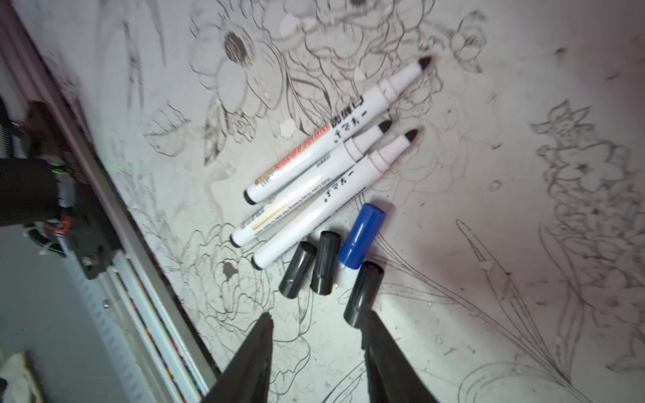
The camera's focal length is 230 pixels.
(1) Gripper needs to go left or right to reach the white pen at (x=377, y=98)?
Solution: right
(2) Give the straight-line distance between the blue cap and the tool tip. Report lengths in cm.
Solution: 5.4
(3) Approach-axis distance from fingertips to the white pen at (x=377, y=98), please. Report lengths in cm.
Solution: 5.8
